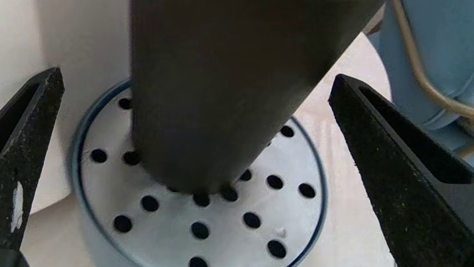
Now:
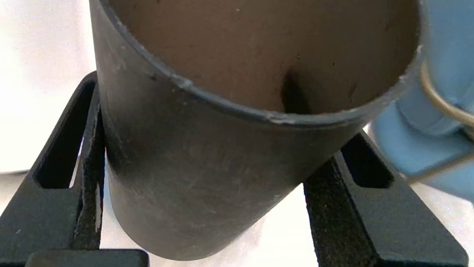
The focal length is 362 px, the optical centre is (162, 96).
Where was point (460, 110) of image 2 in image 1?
[458, 102]
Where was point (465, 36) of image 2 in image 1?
[459, 26]
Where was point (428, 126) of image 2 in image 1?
[425, 121]
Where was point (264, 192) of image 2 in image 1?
on the gripper
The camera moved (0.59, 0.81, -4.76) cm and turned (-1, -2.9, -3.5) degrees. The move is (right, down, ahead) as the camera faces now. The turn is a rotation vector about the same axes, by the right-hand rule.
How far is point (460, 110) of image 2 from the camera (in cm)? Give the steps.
In image 1: (458, 102)
Lens distortion: too large to triangulate
Depth ≈ 59.8 cm
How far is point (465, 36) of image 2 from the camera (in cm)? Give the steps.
In image 1: (459, 26)
Lens distortion: too large to triangulate
Depth ≈ 58.3 cm
